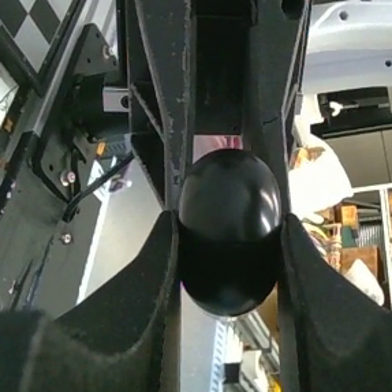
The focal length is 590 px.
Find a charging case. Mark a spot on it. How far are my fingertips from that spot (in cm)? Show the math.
Where the fingertips would meet: at (237, 219), depth ≈ 14.9 cm
Charging case: at (227, 201), depth ≈ 12.7 cm
Forward = object depth − fingertip depth = 12.7 − 14.9 = -2.2 cm
Right of the fingertips ≈ -0.2 cm
Down from the fingertips ≈ -0.7 cm
Distance = √(forward² + right² + down²) = √((-2.2)² + (-0.2)² + (-0.7)²) = 2.3 cm
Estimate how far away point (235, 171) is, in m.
0.130
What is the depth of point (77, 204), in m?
0.535
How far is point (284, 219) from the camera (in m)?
0.138
